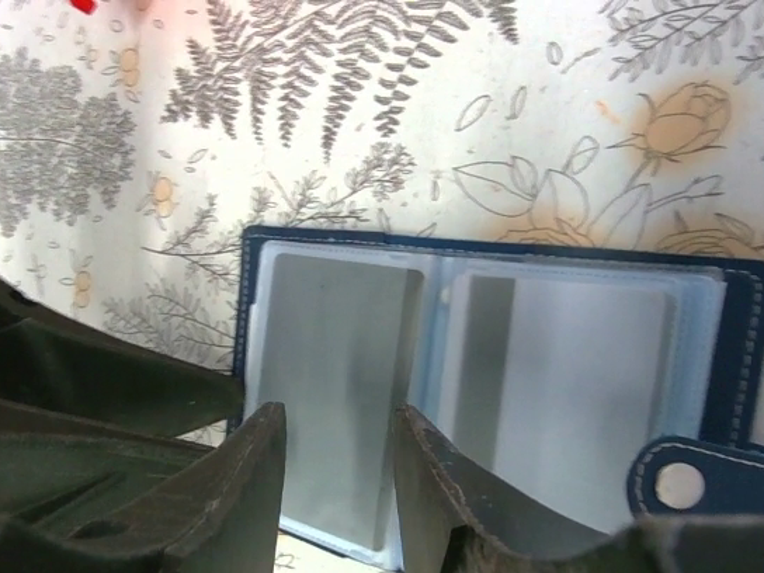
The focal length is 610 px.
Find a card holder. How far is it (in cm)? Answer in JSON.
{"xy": [573, 354], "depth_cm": 15.4}
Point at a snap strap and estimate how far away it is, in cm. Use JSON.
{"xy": [693, 476], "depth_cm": 13.9}
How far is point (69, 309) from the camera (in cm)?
27.5
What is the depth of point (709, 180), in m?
0.147
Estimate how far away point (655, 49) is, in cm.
15.2
